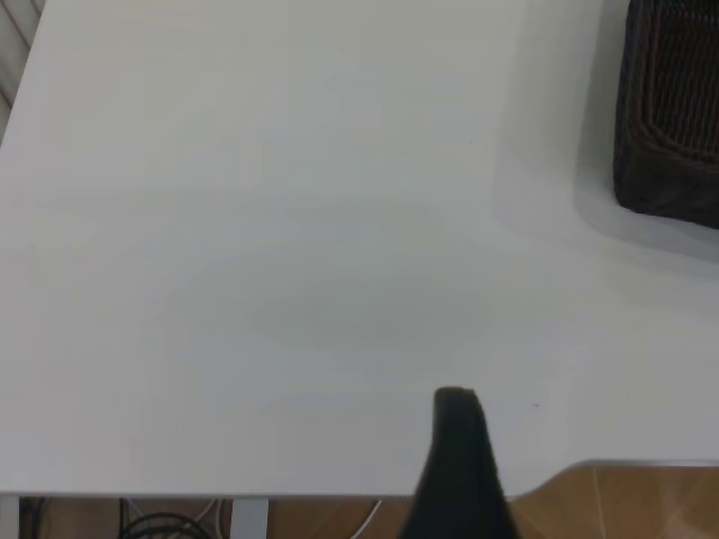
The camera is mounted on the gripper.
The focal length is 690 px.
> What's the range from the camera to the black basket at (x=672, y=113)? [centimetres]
56.0 cm
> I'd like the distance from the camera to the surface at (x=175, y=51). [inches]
24.4 in
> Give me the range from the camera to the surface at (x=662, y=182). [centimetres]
49.6 cm
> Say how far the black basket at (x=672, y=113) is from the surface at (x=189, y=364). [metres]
0.426 m
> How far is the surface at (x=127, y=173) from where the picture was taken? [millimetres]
562 mm
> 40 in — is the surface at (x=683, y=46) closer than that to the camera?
yes
